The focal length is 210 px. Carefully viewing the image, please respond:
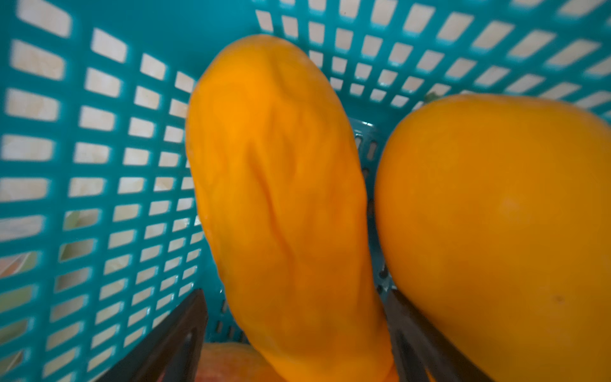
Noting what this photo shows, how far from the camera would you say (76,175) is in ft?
0.245

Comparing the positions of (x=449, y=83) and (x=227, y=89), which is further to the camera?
(x=449, y=83)

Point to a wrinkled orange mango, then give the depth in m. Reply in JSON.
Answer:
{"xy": [281, 181], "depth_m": 0.067}

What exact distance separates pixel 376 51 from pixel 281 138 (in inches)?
2.60

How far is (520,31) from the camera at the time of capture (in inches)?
2.75

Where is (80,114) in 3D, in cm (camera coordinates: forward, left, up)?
(6.9, 7.1, 2.1)

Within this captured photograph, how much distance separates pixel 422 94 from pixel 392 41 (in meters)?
0.036

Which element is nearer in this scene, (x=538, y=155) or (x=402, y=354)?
(x=538, y=155)

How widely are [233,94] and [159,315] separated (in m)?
0.148

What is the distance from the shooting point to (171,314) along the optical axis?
0.079m

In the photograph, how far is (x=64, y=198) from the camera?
0.243 feet

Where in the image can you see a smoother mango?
[495,231]

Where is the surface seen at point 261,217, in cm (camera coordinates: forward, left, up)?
(6.8, 1.2, -1.0)

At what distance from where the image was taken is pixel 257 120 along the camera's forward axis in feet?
0.206

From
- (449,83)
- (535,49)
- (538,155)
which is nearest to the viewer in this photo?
(538,155)

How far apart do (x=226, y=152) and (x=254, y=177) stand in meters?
0.011

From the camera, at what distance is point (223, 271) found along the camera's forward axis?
0.078 meters

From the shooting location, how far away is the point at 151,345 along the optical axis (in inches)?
2.59

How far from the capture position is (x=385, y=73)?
104mm
